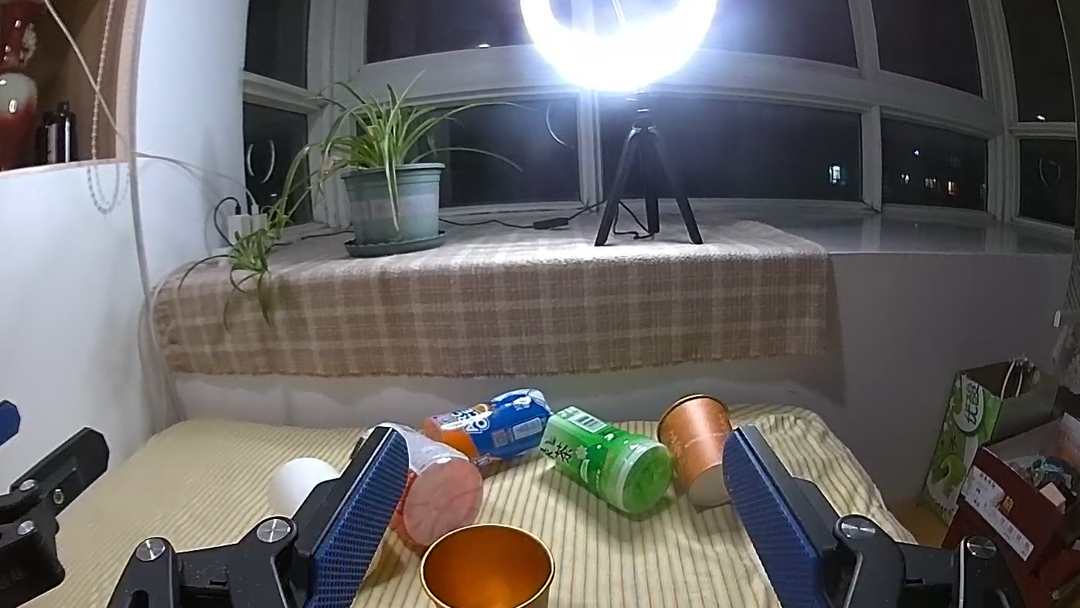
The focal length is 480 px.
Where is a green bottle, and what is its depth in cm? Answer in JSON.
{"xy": [624, 469], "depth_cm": 35.8}
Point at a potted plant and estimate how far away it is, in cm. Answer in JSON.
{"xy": [379, 145], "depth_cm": 56.4}
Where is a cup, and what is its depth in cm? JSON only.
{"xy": [487, 577], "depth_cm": 25.1}
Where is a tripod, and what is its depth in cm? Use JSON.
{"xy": [645, 145], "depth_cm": 56.0}
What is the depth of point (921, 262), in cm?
50.7
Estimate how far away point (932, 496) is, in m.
0.577
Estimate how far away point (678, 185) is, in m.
0.561
